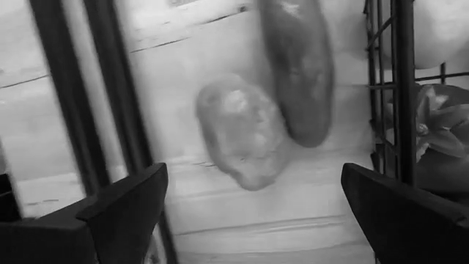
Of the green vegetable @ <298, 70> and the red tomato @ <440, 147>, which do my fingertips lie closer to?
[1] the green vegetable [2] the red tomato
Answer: [1] the green vegetable
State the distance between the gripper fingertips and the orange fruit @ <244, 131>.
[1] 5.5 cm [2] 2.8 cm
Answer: [1] 5.5 cm
